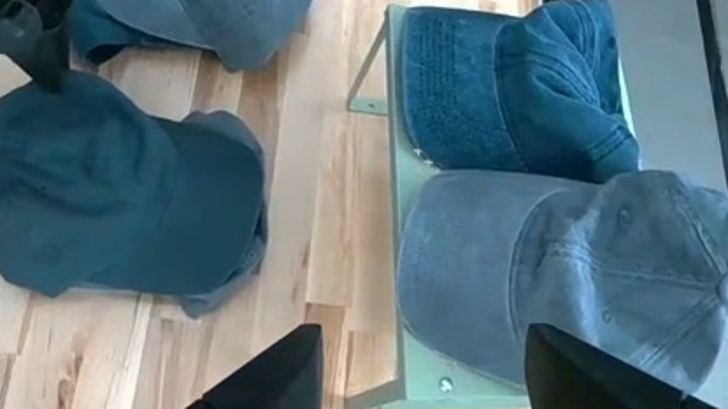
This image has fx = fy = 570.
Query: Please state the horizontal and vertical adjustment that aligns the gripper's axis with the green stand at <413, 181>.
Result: Shift 1.4 centimetres right and 4.8 centimetres down.
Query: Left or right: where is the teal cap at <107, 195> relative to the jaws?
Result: Left for the teal cap at <107, 195>.
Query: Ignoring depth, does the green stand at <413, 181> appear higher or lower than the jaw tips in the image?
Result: In the image, the green stand at <413, 181> appears higher than the jaw tips.
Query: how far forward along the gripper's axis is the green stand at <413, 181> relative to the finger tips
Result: Around 32.4 centimetres forward.
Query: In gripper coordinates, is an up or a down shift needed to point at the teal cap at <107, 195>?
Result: Go down.
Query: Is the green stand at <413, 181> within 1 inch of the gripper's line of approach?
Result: No
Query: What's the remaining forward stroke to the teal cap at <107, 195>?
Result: Roughly 32.2 centimetres ahead of the tips.
